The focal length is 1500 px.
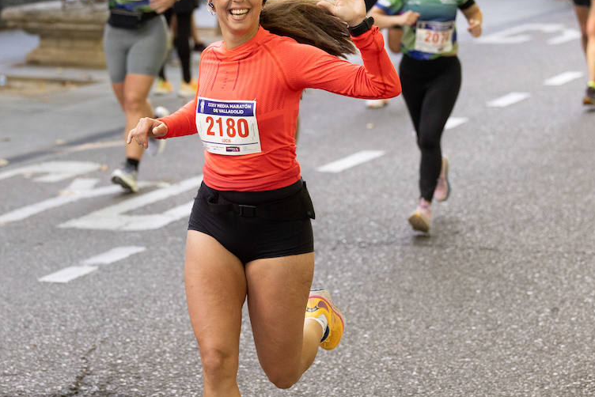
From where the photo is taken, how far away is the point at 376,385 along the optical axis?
5.90 m

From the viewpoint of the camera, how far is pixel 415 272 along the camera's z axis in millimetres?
7765

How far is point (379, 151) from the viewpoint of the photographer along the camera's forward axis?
37.2 ft

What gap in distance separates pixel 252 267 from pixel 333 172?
236 inches

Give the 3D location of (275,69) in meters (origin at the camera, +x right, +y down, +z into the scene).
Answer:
(-0.07, -0.39, 4.60)

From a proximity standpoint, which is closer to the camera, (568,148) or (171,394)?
(171,394)

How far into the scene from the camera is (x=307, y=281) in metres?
4.60

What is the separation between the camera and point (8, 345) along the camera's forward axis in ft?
21.0

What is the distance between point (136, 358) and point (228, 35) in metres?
2.03

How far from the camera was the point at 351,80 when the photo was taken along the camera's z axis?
4568mm

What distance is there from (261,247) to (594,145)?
7.30 meters

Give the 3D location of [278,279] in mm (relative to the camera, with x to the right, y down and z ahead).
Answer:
(-58, 244, 4515)

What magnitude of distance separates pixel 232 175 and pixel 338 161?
251 inches

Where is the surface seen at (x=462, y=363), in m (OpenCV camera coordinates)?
(0.68, 0.68, 6.19)

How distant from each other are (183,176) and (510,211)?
241cm

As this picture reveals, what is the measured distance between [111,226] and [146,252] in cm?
73

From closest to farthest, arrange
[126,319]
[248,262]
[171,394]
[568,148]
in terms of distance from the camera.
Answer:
[248,262]
[171,394]
[126,319]
[568,148]

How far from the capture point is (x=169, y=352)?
6.34 m

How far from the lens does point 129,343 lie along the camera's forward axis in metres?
6.45

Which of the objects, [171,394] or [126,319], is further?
[126,319]

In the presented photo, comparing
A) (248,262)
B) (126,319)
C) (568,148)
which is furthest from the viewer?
(568,148)

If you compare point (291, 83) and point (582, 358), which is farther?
point (582, 358)

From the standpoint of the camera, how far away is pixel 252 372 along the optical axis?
19.9 ft
